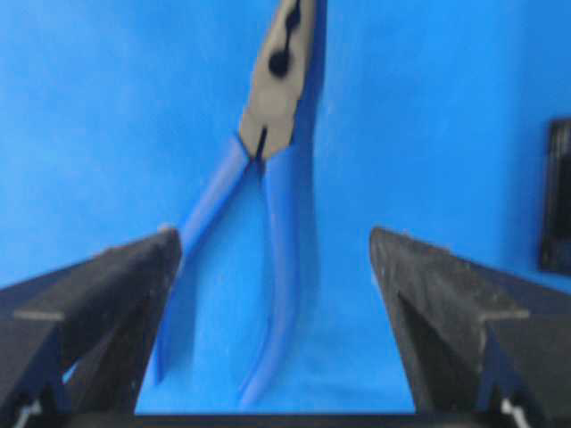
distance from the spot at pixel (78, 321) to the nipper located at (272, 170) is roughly 11.2 centimeters
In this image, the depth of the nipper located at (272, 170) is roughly 19.3 centimeters.
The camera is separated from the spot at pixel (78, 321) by 8.9 centimeters.
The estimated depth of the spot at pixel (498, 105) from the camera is 19.4 centimeters.
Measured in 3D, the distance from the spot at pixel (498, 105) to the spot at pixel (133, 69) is 12.7 centimeters.
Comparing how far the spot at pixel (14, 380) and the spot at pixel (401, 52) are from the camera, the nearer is the spot at pixel (14, 380).
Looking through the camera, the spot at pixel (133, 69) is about 20.7 centimeters away.
